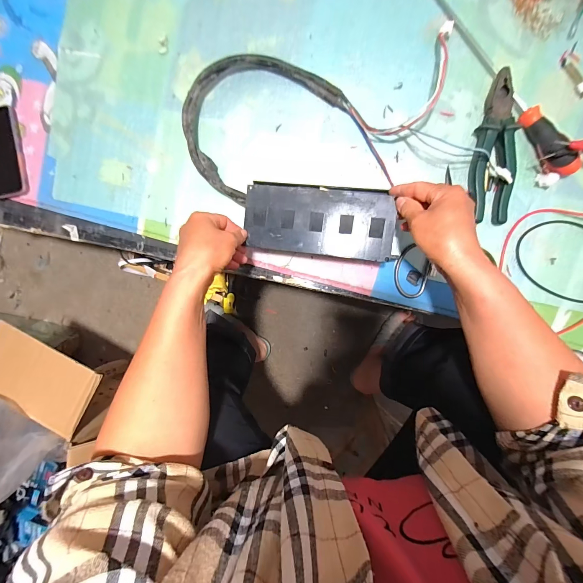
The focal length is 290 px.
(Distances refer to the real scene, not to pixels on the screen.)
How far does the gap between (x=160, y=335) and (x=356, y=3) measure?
543 millimetres

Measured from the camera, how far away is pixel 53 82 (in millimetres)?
501

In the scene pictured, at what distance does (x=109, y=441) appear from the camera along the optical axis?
0.265 metres

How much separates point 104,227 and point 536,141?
2.254 ft

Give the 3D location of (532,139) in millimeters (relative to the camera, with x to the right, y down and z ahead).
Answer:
(330, -207, 393)

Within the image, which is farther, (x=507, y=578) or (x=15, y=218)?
(x=15, y=218)

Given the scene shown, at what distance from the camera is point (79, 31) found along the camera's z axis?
1.591ft

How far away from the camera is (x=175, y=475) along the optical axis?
0.257 m

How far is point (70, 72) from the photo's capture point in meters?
0.489

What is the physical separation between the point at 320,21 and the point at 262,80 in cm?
11.7

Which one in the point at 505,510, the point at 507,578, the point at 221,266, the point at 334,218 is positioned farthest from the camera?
the point at 334,218

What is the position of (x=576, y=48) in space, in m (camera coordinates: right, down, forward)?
(0.379, -0.323, 0.382)

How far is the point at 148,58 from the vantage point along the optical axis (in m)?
0.473

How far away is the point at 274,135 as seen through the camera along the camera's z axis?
1.482 feet

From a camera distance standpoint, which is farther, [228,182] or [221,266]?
[228,182]

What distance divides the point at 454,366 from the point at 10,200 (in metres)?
0.801

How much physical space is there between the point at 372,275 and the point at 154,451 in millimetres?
354

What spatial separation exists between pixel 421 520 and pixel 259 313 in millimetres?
600

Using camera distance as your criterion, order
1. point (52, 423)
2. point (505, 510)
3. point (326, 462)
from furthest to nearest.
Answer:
1. point (52, 423)
2. point (326, 462)
3. point (505, 510)

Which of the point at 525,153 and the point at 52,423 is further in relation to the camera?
the point at 52,423

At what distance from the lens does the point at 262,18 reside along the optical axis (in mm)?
439

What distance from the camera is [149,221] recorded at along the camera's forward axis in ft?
1.623

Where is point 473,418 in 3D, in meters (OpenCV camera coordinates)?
(0.220, 0.153, 0.348)
